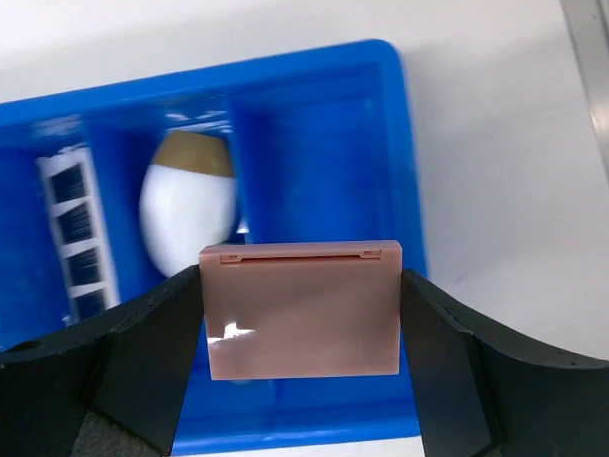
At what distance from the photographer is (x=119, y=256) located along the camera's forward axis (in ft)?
0.798

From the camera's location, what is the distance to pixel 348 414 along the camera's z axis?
0.212 m

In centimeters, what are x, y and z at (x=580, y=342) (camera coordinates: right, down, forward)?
(19.6, 8.1, 27.0)

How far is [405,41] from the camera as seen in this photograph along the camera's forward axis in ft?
0.841

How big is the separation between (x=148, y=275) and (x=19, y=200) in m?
0.103

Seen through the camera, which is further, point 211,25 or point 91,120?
point 211,25

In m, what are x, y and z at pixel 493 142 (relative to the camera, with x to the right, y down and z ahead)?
(0.127, -0.058, 0.259)

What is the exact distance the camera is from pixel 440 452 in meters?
0.097

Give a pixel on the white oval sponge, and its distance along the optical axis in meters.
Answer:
(186, 217), 0.249 meters

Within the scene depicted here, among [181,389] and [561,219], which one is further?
[561,219]

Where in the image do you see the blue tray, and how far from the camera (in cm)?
(318,79), 20.0 cm

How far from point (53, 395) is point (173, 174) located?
0.196m

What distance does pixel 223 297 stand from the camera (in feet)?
0.472

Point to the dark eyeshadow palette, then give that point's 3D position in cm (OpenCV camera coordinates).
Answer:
(76, 229), at (-15.6, 0.1, 27.2)

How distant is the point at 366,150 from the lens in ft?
0.861

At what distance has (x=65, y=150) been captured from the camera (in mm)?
266

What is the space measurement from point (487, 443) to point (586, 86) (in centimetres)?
27.1

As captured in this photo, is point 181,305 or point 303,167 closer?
point 181,305

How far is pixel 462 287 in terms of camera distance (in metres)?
0.272

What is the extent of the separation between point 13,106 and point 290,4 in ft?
0.570
